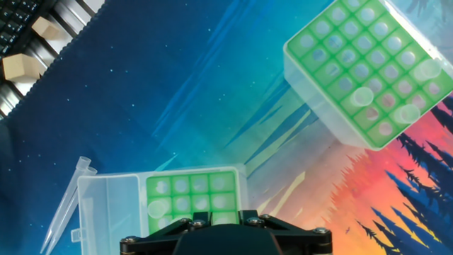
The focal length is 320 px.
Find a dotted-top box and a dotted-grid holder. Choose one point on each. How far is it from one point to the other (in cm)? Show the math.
Dotted-top box: pixel (186, 194), depth ≈ 29.2 cm
Dotted-grid holder: pixel (370, 69), depth ≈ 27.7 cm
Gap in the image plane ≈ 19.5 cm
Depth gap = 29.2 − 27.7 = 1.5 cm
Distance = √(gap in the image plane² + depth gap²) = √(19.5² + 1.5²) = 19.6 cm
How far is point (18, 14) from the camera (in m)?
0.448
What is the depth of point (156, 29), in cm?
44.3
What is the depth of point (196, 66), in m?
0.434
